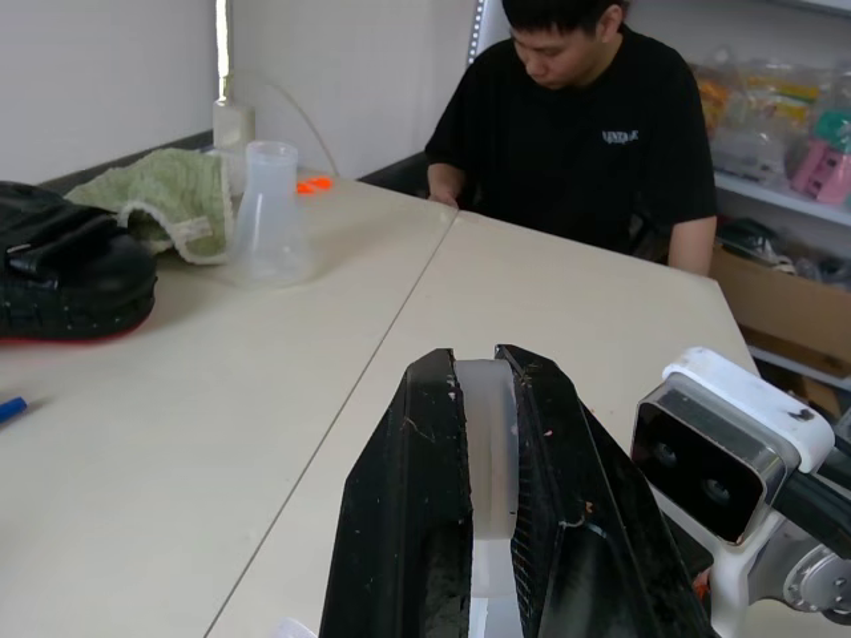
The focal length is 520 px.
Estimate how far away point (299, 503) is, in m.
0.331
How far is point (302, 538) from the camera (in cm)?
31.1
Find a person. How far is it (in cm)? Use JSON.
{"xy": [572, 120], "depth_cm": 96.1}
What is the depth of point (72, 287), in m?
0.386
